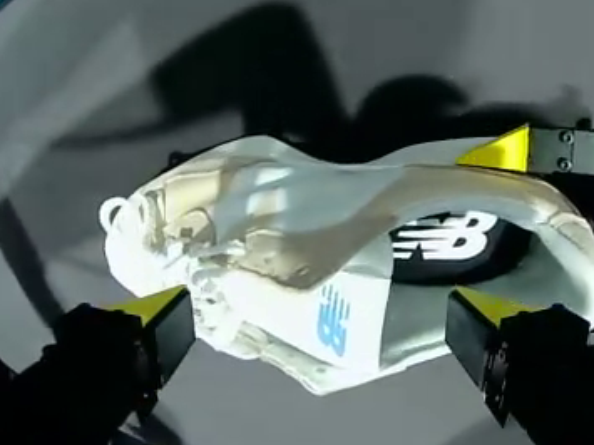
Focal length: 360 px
<question>In this picture, how far from the camera is the blue logo at (x=335, y=315)? Use a full sentence.</question>
<answer>The range from the camera to the blue logo at (x=335, y=315) is 4.8 inches.</answer>
<question>What's the range from the camera to the spot at pixel (x=447, y=430)? Use a full sentence.</question>
<answer>In this image, the depth of the spot at pixel (x=447, y=430) is roughly 10.7 inches.</answer>
<question>Estimate how far from the lens the spot at pixel (x=141, y=35) is. Use a full sentence.</question>
<answer>Along the camera's viewing axis, the spot at pixel (x=141, y=35) is 8.7 inches out.</answer>
<question>If I'm looking through this camera, how far away is the spot at pixel (x=168, y=412)? Use a full sentence.</question>
<answer>The spot at pixel (x=168, y=412) is at a depth of 14.5 inches.</answer>
<question>Depth to the spot at pixel (x=332, y=303), please. Use a full sentence.</question>
<answer>Relative to the camera, the spot at pixel (x=332, y=303) sits at a depth of 4.8 inches.</answer>
<question>How far away does the spot at pixel (x=204, y=184) sit from the point where this was shot? Use a full sentence.</question>
<answer>Looking through the camera, the spot at pixel (x=204, y=184) is about 7.2 inches away.</answer>
<question>Which one is closer up, the spot at pixel (x=328, y=226) or the spot at pixel (x=400, y=96)? Use a full sentence.</question>
<answer>Looking at the spot at pixel (x=328, y=226) and the spot at pixel (x=400, y=96), the camera sits closer to the spot at pixel (x=328, y=226).</answer>
